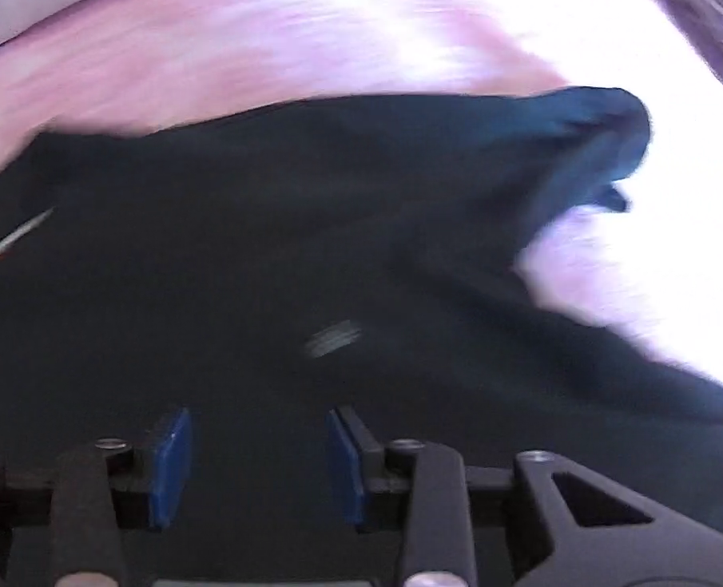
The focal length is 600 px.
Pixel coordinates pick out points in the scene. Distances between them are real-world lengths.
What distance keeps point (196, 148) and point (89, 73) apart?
0.124 metres

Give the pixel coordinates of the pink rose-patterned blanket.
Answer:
(314, 4)

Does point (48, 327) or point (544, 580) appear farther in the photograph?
point (48, 327)

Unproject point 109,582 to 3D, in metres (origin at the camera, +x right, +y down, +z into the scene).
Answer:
(-0.028, 0.034, 0.060)

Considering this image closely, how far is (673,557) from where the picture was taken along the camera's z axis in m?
0.066

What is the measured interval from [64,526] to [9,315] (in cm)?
21.5

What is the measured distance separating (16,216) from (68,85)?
12.7cm

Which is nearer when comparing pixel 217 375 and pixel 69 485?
pixel 69 485

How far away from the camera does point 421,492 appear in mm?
88

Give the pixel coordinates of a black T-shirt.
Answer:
(242, 307)

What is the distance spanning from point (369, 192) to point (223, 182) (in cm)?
8.0

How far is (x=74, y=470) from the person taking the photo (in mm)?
88

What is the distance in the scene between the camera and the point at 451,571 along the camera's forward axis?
2.66 inches

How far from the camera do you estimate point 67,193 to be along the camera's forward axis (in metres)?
0.289

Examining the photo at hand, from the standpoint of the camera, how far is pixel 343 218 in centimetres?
31.4

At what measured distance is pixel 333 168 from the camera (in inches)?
13.19

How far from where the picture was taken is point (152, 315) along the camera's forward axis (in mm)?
259

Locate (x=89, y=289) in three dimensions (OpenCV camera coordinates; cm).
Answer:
(-12.7, -0.2, 25.9)

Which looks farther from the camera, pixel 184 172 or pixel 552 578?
pixel 184 172
